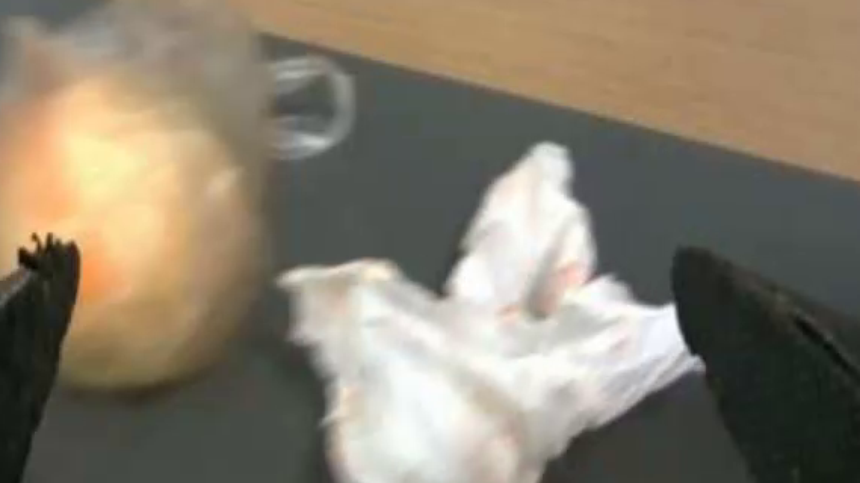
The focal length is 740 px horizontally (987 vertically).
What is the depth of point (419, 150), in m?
0.265
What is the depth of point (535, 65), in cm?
31.4
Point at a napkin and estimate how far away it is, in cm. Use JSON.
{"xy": [476, 391], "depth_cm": 16.5}
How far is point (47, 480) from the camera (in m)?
0.170
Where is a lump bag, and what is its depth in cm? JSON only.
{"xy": [121, 195], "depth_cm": 18.2}
